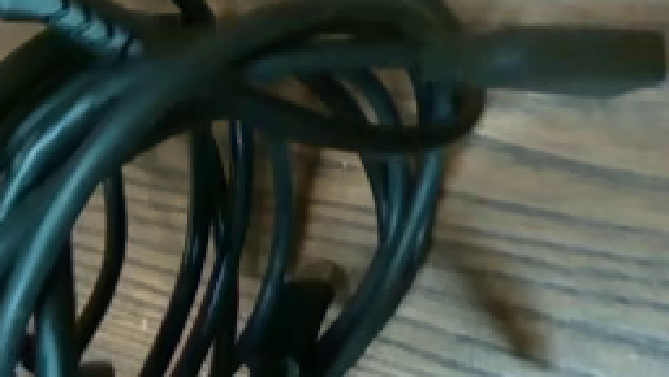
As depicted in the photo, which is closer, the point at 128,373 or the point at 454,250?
the point at 454,250

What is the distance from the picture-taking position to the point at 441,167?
165mm

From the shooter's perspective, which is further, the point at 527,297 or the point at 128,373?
the point at 128,373

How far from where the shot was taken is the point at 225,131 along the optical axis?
0.19 metres

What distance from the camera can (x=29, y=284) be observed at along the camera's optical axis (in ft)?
0.32

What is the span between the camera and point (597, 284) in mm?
161

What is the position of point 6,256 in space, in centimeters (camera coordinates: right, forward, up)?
(-3.9, 9.9, -0.8)

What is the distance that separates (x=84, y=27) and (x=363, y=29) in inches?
1.63

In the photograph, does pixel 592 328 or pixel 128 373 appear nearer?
pixel 592 328

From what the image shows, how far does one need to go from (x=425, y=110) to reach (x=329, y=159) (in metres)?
0.03

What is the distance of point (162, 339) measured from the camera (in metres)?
0.18

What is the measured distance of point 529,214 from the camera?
6.44 inches

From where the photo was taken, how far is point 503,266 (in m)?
0.17

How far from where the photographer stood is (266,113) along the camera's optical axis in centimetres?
11.9

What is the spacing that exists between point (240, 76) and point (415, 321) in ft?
0.28

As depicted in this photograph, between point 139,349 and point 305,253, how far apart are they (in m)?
0.06

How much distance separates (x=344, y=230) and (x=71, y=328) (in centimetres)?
8.5

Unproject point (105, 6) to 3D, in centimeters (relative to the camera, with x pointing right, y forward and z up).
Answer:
(-2.8, 10.3, 2.2)

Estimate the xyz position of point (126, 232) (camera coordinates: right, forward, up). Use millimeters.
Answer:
(-50, 200, -11)

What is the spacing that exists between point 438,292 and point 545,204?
0.097ft

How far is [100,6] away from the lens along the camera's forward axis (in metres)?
0.10
